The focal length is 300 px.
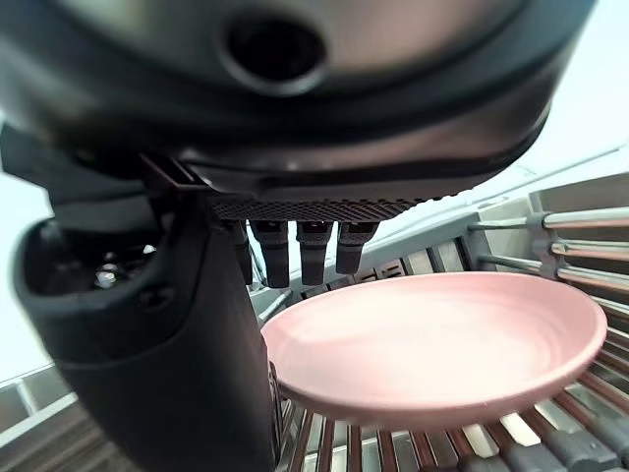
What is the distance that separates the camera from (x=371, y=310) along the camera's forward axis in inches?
9.52

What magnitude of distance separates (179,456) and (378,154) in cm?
7.1

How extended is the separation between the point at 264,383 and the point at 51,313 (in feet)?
0.165

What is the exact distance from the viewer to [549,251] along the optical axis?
0.775 feet

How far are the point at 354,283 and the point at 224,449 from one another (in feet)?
1.049

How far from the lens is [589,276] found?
0.204 metres

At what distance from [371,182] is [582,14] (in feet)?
0.135

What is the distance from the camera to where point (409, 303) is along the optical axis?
0.238m

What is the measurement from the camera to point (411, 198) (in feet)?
0.239

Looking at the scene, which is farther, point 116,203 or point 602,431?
point 602,431

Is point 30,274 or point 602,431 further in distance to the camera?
point 602,431

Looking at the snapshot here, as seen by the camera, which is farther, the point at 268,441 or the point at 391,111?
the point at 268,441

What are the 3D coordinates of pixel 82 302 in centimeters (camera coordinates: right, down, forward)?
(-3.7, 0.9, 4.7)

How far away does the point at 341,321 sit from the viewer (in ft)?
0.756

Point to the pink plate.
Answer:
(442, 339)

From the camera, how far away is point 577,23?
4.5cm

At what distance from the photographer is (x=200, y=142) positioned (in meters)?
0.049

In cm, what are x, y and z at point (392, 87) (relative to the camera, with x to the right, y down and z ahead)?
(1.2, -2.5, 4.6)
